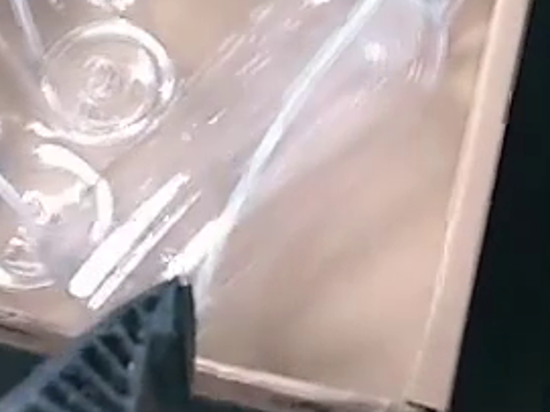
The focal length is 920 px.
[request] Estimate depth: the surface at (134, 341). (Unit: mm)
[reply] About 108 mm
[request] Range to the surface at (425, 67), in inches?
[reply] About 9.1 in
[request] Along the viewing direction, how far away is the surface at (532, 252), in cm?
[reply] About 21.3 cm
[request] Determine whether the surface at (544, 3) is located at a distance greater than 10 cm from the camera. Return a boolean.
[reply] True
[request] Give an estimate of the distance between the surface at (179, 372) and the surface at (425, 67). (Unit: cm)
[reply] About 13.8 cm
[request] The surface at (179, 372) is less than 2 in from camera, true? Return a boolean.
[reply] False
